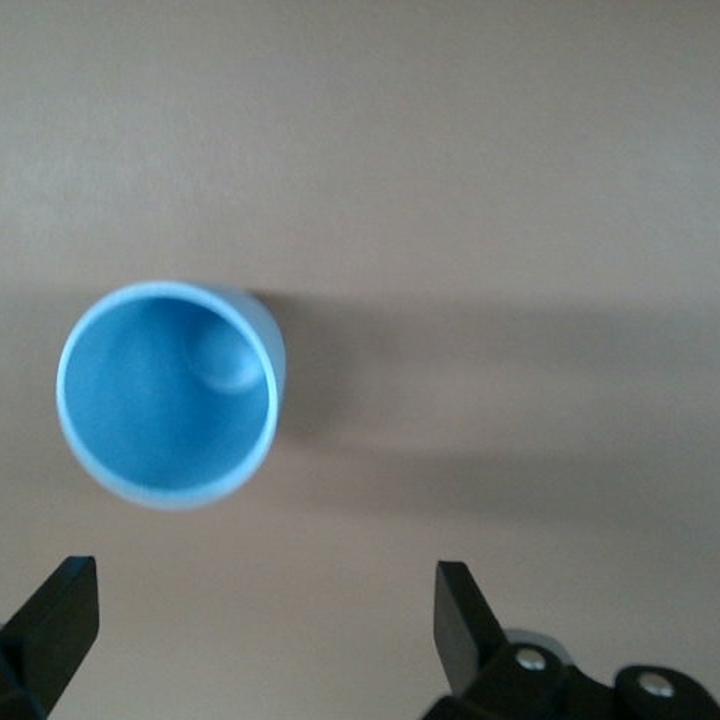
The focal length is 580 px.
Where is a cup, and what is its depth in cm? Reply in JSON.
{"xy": [168, 393], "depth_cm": 27.7}
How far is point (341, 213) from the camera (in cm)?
28.6
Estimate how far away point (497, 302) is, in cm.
29.0
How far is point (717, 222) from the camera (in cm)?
27.5
